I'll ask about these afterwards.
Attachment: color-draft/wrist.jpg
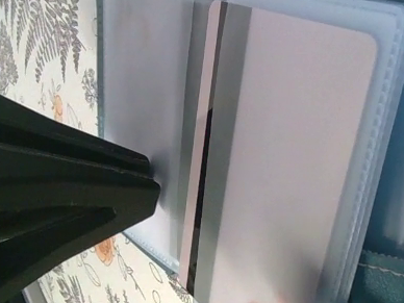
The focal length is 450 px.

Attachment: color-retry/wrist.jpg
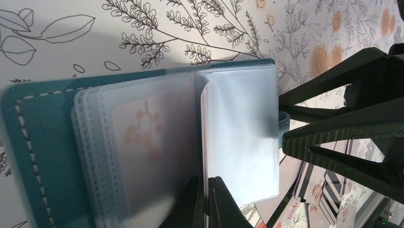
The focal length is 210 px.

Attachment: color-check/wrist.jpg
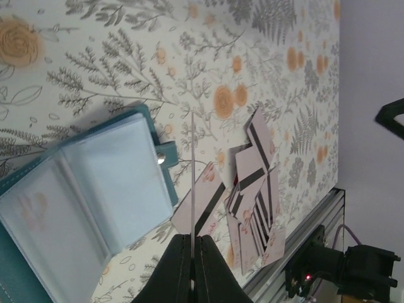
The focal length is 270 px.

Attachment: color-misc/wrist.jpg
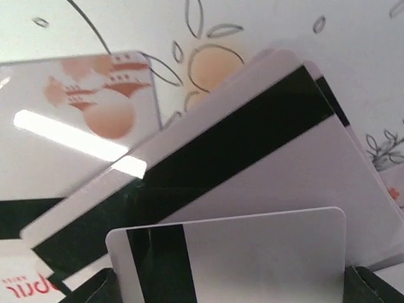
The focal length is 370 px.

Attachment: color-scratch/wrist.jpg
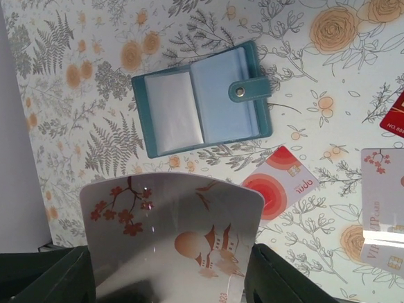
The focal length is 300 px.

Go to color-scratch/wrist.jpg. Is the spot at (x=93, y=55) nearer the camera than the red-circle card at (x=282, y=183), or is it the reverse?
red-circle card at (x=282, y=183)
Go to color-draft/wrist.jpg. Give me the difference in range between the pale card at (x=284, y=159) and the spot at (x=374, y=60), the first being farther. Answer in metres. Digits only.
0.021
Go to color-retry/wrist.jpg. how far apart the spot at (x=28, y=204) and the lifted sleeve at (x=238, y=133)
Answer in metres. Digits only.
0.105
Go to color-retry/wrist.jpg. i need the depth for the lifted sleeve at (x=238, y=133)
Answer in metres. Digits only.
0.129
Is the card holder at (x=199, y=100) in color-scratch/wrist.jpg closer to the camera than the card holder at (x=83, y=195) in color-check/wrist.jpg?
No.
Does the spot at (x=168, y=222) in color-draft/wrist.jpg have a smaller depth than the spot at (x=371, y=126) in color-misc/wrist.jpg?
No.
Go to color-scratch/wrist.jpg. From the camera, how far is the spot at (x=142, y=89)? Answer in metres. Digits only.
0.358
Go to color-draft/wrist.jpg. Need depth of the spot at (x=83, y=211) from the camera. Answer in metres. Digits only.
0.151
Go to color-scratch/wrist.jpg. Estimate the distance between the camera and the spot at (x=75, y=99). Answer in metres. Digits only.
0.505
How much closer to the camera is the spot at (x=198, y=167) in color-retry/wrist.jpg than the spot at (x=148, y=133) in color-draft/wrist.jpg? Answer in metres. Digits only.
0.040
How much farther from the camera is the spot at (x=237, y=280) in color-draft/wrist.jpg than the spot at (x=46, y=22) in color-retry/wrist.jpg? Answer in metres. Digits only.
0.039
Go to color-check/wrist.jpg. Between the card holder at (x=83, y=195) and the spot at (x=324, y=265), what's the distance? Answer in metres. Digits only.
0.511
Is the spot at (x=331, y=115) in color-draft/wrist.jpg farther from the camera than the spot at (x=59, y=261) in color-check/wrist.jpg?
No.
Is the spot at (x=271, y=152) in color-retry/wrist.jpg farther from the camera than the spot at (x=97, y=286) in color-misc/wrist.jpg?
Yes.
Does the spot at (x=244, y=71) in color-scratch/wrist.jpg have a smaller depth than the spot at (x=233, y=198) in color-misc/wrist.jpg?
No.
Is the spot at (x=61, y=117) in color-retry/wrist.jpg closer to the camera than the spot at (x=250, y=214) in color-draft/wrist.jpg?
Yes.
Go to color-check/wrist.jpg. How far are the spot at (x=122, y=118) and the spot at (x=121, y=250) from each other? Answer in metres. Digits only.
0.106
